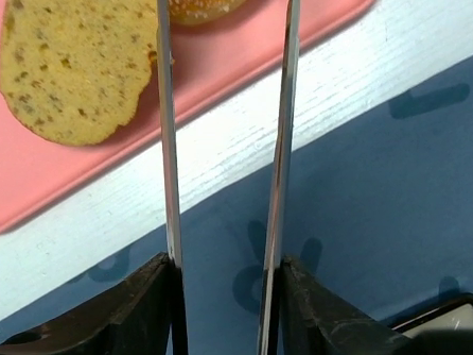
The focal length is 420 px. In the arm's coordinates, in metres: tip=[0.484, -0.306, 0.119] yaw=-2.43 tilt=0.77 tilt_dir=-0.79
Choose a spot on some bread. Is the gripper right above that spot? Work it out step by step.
Bread: pixel (77, 43)
Spot straight below the gripper: (245, 225)
Gap right in the picture ≈ -0.076 m
Gap up in the picture ≈ 0.092 m
Picture right, in the arm's axes = (cos(yaw), sin(yaw)) = (cos(-2.43), sin(-2.43)) = (-0.757, -0.653)
Picture up, in the arm's axes = (-sin(yaw), cos(yaw)) = (0.653, -0.757)
Move = gap right × picture right + gap up × picture up = -0.076 × (-0.757, -0.653) + 0.092 × (0.653, -0.757) = (0.118, -0.020) m
Target = tip + move = (0.484, -0.306) + (0.118, -0.020) = (0.602, -0.326) m
Distance to move = √(0.118² + (-0.020)²) = 0.120 m
Lined up (within 0.02 m)? 0.120 ≥ 0.02, so no
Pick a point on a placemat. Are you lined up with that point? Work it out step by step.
Placemat: pixel (451, 190)
Spot straight below the gripper: (245, 225)
Gap right in the picture ≈ 0.116 m
Gap up in the picture ≈ 0.021 m
Picture right, in the arm's axes = (cos(yaw), sin(yaw)) = (cos(-2.43), sin(-2.43)) = (-0.757, -0.653)
Picture up, in the arm's axes = (-sin(yaw), cos(yaw)) = (0.653, -0.757)
Move = gap right × picture right + gap up × picture up = 0.116 × (-0.757, -0.653) + 0.021 × (0.653, -0.757) = (-0.074, -0.092) m
Target = tip + move = (0.484, -0.306) + (-0.074, -0.092) = (0.410, -0.398) m
Distance to move = √((-0.074)² + (-0.092)²) = 0.118 m
Lined up (within 0.02 m)? 0.118 ≥ 0.02, so no
